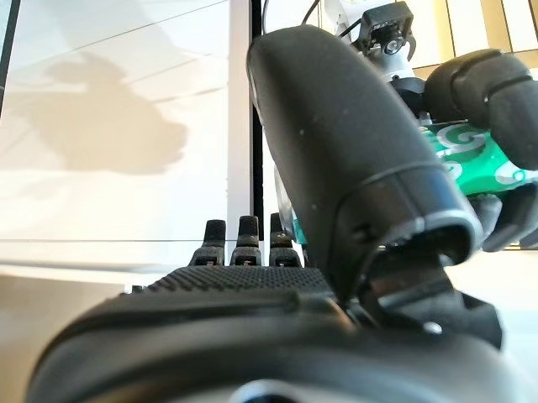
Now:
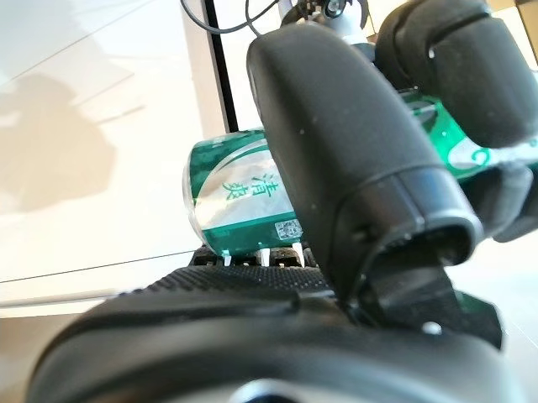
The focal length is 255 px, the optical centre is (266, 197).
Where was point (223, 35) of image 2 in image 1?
hidden
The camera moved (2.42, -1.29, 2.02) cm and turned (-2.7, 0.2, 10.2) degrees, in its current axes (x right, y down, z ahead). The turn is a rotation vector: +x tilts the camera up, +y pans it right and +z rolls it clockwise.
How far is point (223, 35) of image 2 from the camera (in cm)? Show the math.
In image 1: hidden, so can't triangulate
Estimated depth ≈ 36.1 cm
